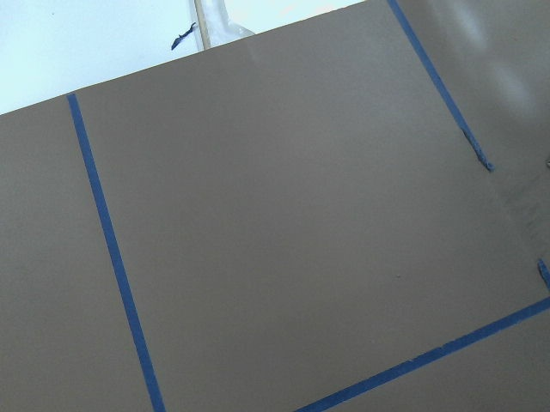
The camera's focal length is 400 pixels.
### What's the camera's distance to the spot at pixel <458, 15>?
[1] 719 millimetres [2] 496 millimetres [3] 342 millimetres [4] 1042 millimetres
2

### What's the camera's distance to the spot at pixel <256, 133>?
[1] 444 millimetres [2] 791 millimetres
1

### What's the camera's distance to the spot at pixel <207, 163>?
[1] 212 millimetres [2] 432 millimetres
2

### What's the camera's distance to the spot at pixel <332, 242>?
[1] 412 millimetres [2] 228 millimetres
1

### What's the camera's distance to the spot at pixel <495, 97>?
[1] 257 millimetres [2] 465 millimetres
2

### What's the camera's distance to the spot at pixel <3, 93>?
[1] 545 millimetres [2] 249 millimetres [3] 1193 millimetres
1

